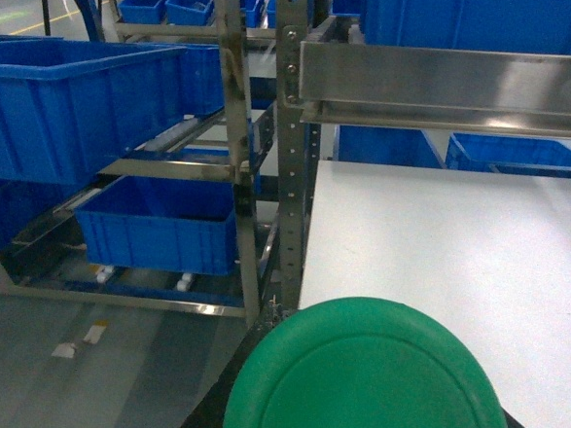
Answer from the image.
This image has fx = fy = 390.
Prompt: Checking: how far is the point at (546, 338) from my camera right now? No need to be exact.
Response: Approx. 14 inches

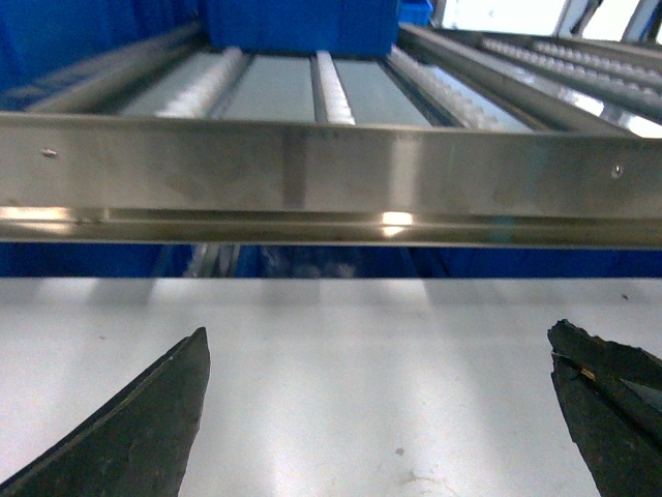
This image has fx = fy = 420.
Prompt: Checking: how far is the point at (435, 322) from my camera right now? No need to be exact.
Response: Approx. 15 inches

